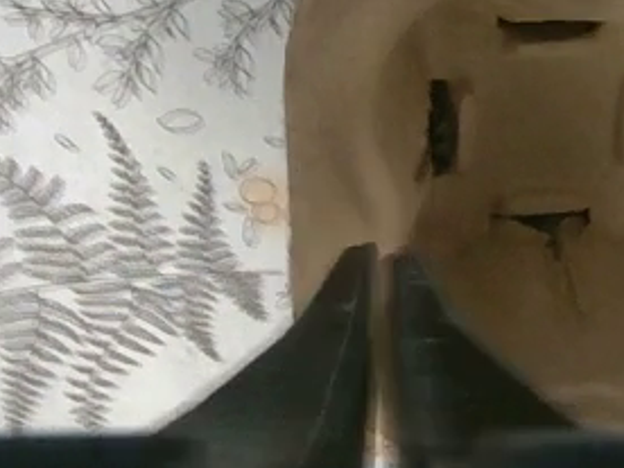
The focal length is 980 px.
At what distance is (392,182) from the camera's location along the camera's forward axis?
17.7cm

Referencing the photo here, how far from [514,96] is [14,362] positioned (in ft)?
0.543

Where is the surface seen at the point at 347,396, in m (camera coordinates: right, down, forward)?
(0.003, 0.015, 0.093)

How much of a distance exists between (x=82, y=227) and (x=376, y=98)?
116mm

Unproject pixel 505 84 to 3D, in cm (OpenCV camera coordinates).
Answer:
(3.9, -3.0, 19.2)

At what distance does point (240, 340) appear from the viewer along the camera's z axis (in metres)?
0.277

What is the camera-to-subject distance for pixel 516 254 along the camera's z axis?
0.211 meters

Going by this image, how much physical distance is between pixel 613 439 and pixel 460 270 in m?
0.173

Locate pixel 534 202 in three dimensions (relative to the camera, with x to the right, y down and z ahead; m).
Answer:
(0.048, -0.007, 0.208)

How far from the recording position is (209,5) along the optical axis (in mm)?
228

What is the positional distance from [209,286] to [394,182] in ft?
0.338

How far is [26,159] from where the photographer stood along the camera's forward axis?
0.251 metres

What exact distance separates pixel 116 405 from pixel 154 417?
1.1 centimetres

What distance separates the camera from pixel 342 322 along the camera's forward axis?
0.362 ft

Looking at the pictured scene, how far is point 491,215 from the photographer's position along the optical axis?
21.0cm

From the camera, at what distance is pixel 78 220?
0.260m

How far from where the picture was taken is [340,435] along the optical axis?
85mm

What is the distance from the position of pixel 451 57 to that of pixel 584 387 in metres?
0.069
